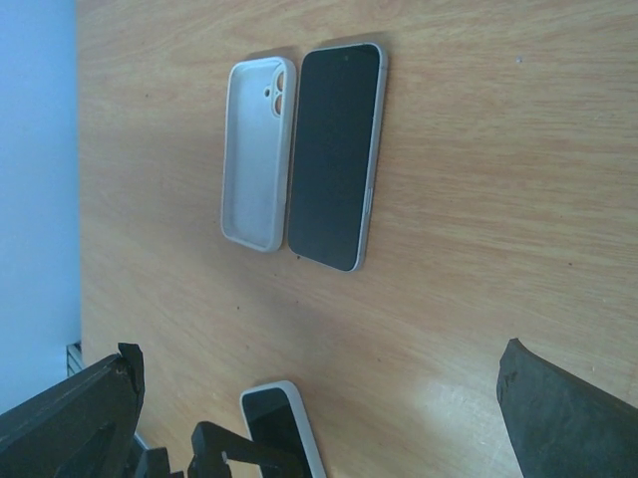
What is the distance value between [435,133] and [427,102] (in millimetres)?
19

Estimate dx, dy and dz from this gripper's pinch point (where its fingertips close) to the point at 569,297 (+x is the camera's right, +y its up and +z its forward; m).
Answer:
(0.119, 0.005, 0.088)

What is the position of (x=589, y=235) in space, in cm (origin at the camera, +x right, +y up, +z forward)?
(12.4, 0.0, 17.6)

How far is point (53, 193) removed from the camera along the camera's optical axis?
0.70m

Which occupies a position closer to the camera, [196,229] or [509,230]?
[509,230]

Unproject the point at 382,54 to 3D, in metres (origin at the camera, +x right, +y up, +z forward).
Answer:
(0.039, 0.109, 0.232)

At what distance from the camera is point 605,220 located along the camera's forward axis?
17.2 centimetres

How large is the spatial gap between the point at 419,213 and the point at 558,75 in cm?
9.7

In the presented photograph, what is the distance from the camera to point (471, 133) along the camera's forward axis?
0.21 metres

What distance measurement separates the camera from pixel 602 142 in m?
0.17

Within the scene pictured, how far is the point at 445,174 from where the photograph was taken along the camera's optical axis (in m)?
0.22

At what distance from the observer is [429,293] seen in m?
0.23

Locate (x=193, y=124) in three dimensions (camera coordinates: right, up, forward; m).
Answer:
(-0.125, 0.114, 0.400)

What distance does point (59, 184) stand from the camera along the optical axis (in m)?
0.70

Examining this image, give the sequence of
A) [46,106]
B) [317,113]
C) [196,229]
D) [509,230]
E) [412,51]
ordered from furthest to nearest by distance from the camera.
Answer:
[46,106]
[196,229]
[317,113]
[412,51]
[509,230]

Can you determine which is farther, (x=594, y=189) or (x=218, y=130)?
(x=218, y=130)

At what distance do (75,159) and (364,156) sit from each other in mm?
669

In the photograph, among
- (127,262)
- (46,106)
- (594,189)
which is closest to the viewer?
(594,189)

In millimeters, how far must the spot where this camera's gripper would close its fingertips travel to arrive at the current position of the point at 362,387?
196

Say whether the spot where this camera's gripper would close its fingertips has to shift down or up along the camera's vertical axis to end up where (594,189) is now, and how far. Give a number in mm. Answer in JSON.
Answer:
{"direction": "up", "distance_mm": 55}

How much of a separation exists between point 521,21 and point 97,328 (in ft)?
2.35

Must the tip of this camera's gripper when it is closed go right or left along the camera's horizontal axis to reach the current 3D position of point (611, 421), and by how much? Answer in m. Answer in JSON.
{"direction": "right", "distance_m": 0.045}

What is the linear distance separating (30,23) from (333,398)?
0.74m

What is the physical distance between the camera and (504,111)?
19.7cm

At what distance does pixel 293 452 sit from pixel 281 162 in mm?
231

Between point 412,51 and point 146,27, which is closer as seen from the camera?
point 412,51

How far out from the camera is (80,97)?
2.075 ft
